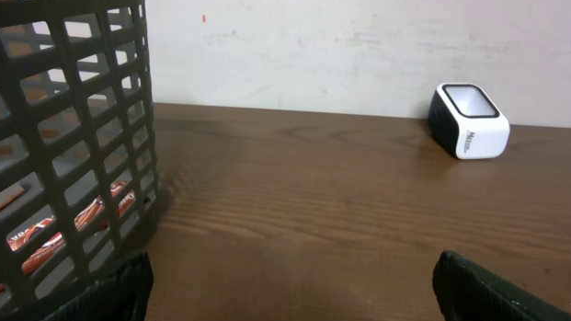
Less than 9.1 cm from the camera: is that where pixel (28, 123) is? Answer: no
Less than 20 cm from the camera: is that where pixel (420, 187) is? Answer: no
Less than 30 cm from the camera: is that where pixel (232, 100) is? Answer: no
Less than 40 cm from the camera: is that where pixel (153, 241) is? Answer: yes
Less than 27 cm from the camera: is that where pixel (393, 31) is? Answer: no
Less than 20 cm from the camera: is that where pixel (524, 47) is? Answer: no
